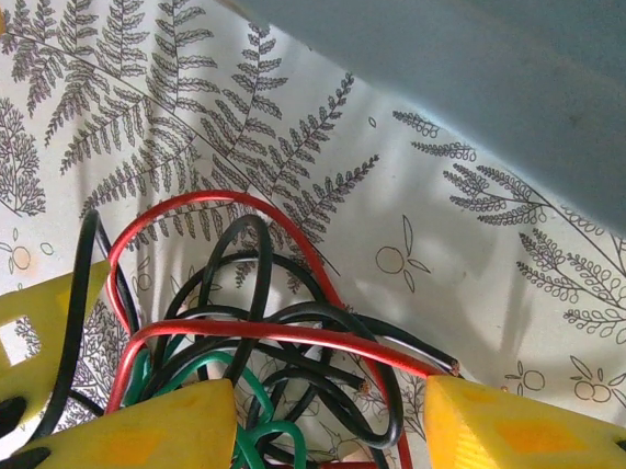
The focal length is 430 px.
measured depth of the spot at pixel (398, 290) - 127 mm
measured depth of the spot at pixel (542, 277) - 114 mm
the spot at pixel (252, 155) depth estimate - 137 mm
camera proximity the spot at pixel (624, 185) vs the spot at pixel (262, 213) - the spot at pixel (624, 185)
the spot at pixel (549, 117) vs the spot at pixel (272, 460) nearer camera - the spot at pixel (549, 117)
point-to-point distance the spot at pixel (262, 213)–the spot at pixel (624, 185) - 101 mm
